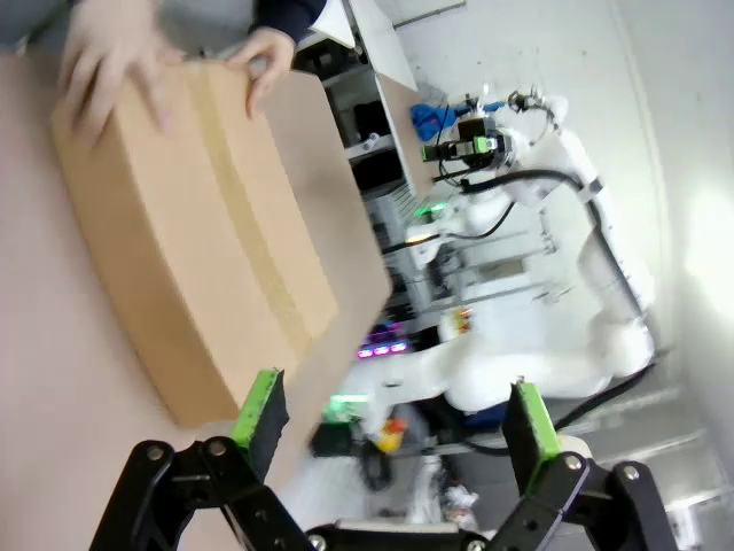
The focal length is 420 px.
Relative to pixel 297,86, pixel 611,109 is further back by 1.80 m.
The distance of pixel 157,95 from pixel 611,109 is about 3.34 m.
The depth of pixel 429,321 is 2.13 m.
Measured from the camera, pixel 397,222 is 1.86 m away.
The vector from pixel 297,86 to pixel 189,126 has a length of 0.55 m.
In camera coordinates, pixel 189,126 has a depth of 0.36 m.
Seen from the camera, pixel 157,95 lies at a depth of 0.31 m.
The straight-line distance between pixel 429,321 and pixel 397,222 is 0.58 m.
